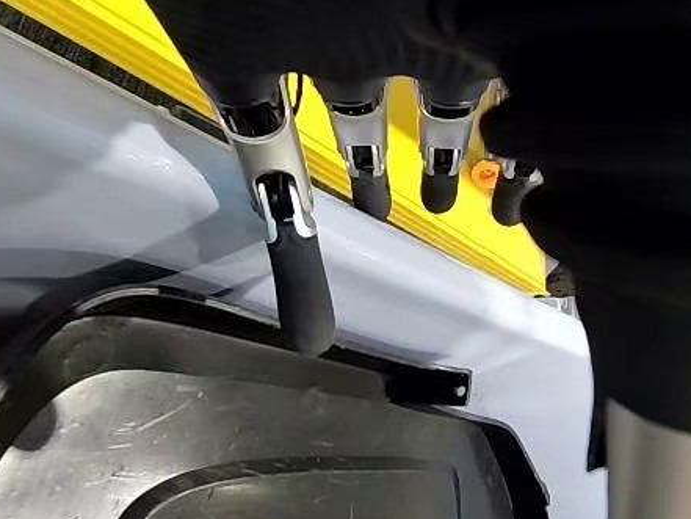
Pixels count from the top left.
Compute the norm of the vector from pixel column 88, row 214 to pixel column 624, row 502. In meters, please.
0.138 meters
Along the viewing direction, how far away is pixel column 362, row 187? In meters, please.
0.185 meters
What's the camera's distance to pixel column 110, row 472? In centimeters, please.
15.8 centimeters
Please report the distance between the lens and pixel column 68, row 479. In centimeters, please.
15.1 centimeters
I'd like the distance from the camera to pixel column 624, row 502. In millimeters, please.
64 millimeters
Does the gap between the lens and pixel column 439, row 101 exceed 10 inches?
nope
